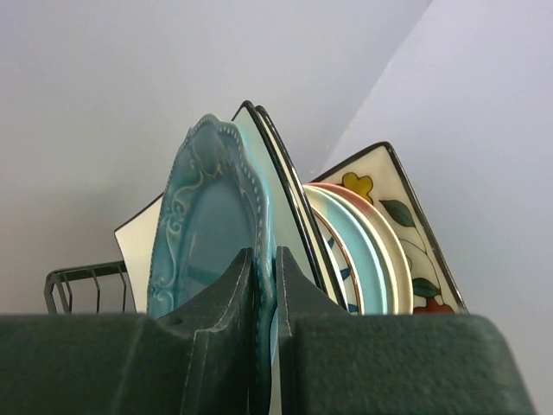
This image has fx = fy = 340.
Please tell me the depth of the round teal embossed ceramic plate at <207, 229> as seen from the camera.
=> 201 millimetres.
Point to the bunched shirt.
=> I can't spot any bunched shirt.
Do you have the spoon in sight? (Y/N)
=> N.
For this image, is point <144, 246> less than 600 millimetres away from the camera? (Y/N)
=> Y.
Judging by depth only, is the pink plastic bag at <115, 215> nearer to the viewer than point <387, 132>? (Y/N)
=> No pink plastic bag in view, so I can't say.
